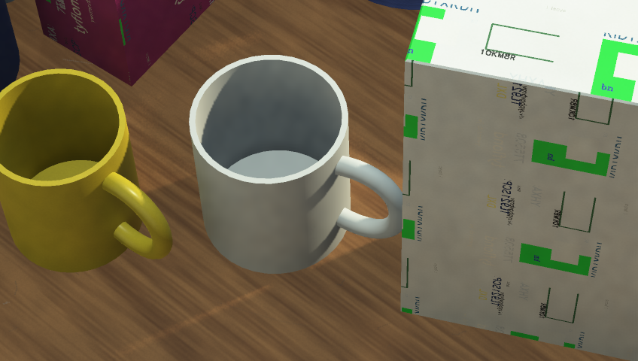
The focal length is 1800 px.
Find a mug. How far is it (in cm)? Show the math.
Location: (280, 140)
Opposite edges: (248, 57), (321, 259)
Apparent size = sqrt((321 - 248)^2 + (259 - 57)^2) = 215 px
True size: about 11.0 cm
Depth = focal length * true size / apparent size = 1800 * 11.0 / 215 = 92.1 cm
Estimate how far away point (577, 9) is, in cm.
74.4
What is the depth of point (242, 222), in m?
0.88
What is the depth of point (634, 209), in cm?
77.6
